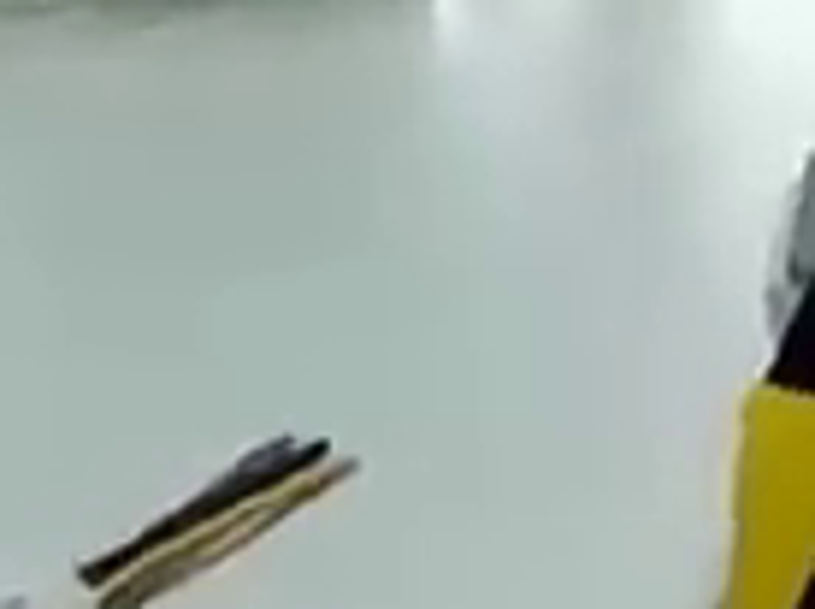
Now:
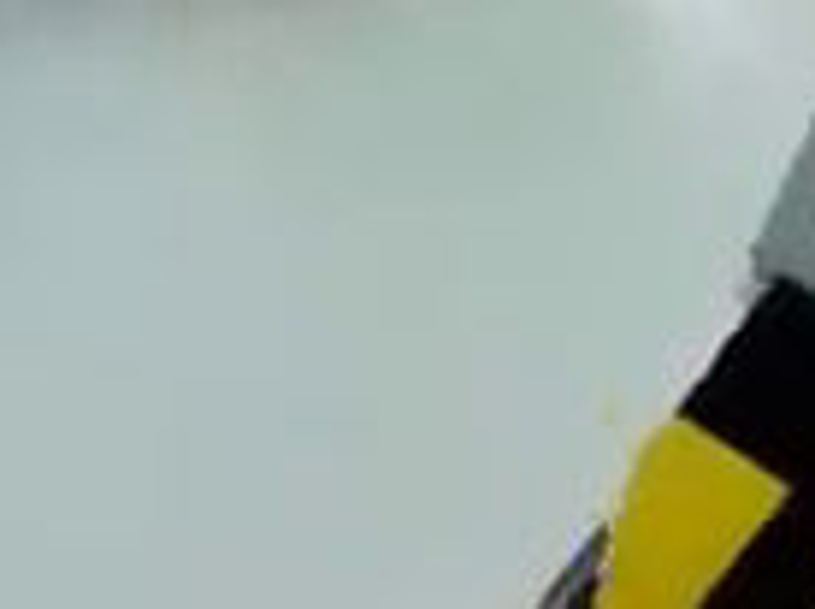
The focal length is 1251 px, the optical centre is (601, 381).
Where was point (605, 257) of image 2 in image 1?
[348, 243]
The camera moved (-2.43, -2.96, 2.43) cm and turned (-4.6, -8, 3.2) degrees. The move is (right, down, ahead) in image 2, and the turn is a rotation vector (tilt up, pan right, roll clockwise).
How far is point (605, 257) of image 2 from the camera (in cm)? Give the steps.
Match in image 1: (348, 243)
Lens distortion: small
With the camera's turn undone = (348, 243) rotated by (4.6, 8, -3.2) degrees = (514, 153)
Parallax in y = 153 - 257 = -104 px
Pixels from centre = 153 - 381 = -228 px
Depth = (focal length · move down - pixels from centre · move ahead) / parallax = (1251 · (-2.96) - (-228) · 2.43) / (-104) = (-3702.96 - (-554.04)) / (-104) = -3148.92 / (-104) = 30.3 cm
